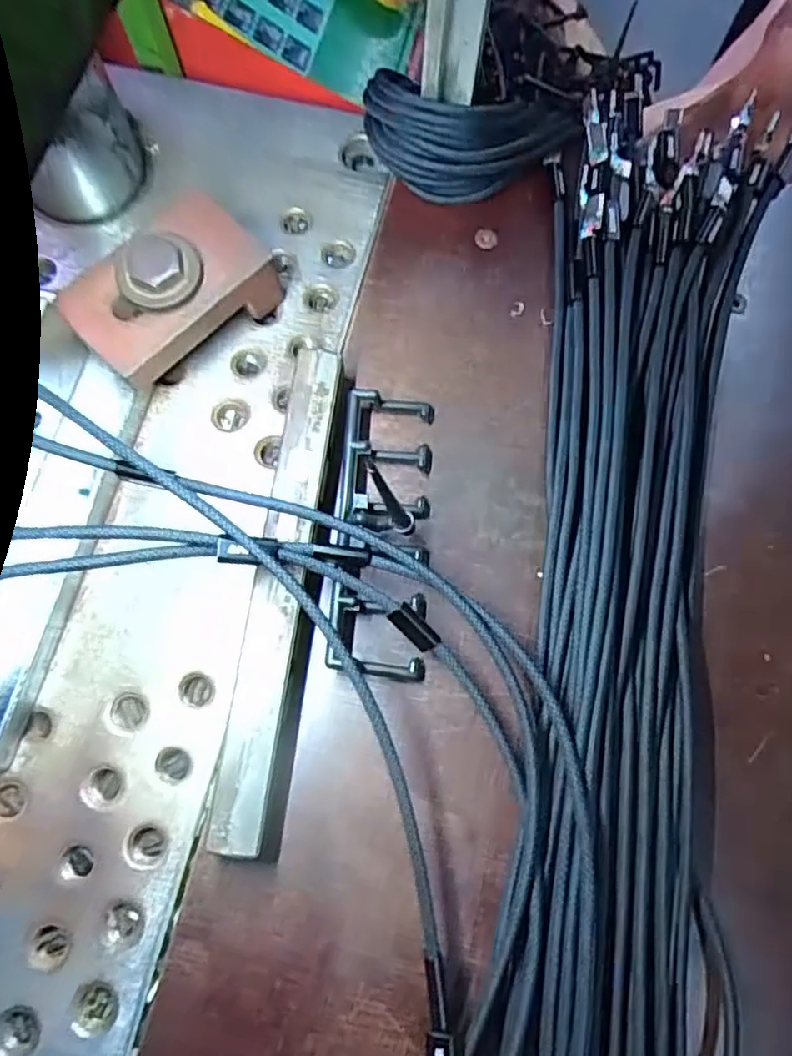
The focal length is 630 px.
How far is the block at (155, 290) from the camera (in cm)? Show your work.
Endpoints: (98, 357), (253, 236)
Real size ≈ 7.8 cm
Size in pixels = √((253 − 98)² + (357 − 236)²) = 197 px
Depth = focal length × real size ÷ size in pixels = 630 × 7.8 ÷ 197 = 24.9 cm
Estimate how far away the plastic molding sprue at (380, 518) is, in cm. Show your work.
Endpoints: (382, 396), (371, 676)
Real size ≈ 10.6 cm
Size in pixels = √((382 − 371)² + (676 − 396)²) = 280 px
Depth = focal length × real size ÷ size in pixels = 630 × 10.6 ÷ 280 = 23.9 cm
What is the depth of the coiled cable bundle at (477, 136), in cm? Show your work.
Endpoints: (365, 89), (579, 134)
Real size ≈ 9.3 cm
Size in pixels = √((579 − 365)² + (134 − 89)²) = 219 px
Depth = focal length × real size ÷ size in pixels = 630 × 9.3 ÷ 219 = 26.8 cm
